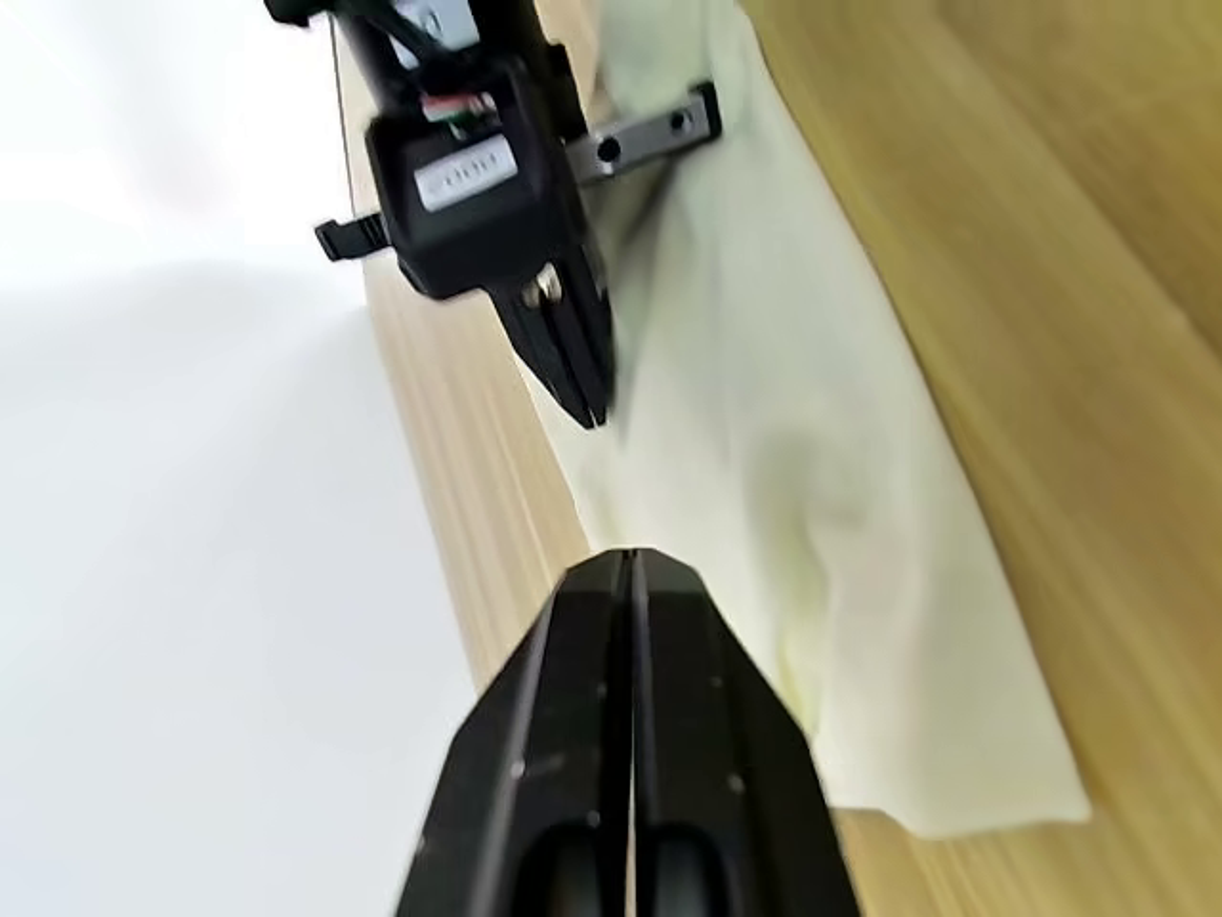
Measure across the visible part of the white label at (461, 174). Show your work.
Physical size ~ 2.7 cm
Edges: (420, 192), (510, 155)
Apparent size = sqrt((510 - 420)**2 + (192 - 155)**2) = 97 px
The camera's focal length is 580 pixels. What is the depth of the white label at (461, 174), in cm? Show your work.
Distance from the camera = focal length * physical size / apparent size = 580 * 2.7 / 97 = 16.1 cm
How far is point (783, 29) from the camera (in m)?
0.143
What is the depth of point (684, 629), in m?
0.070
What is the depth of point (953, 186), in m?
0.117
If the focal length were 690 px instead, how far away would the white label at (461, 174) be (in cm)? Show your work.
Distance from the camera = focal length * physical size / apparent size = 690 * 2.7 / 97 = 19.2 cm
